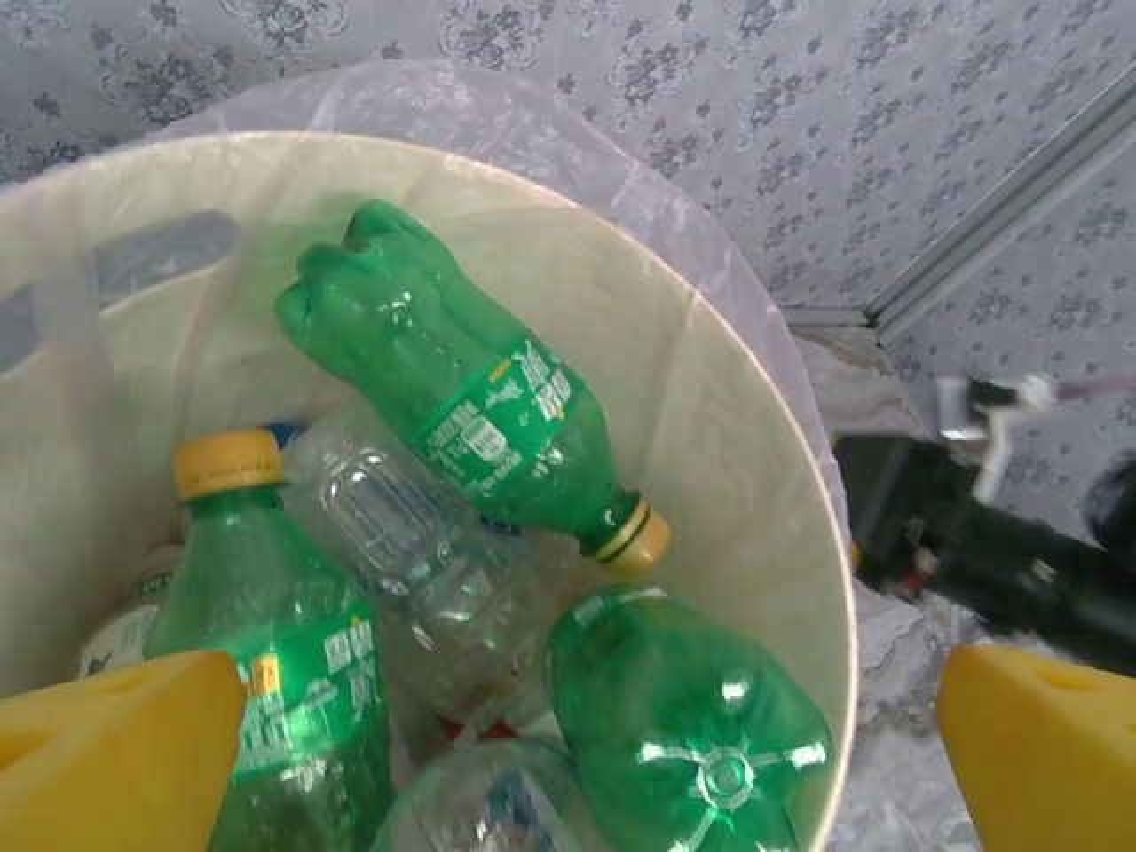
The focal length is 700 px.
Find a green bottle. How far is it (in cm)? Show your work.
Pixel: (465, 400)
Edges: (316, 245), (616, 519)
Size in the image = √((616 − 316)² + (519 − 245)²) = 406 px
True size ≈ 13.9 cm
Depth = focal length × true size ÷ size in the image = 700 × 13.9 ÷ 406 = 24.0 cm
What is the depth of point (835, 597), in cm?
21.5
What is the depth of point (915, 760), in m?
0.551
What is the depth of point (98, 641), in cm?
26.6
